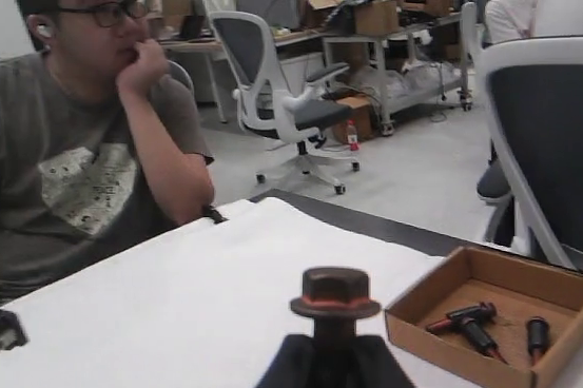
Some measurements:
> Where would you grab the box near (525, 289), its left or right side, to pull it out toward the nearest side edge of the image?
right
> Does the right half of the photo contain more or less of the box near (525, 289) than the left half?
more
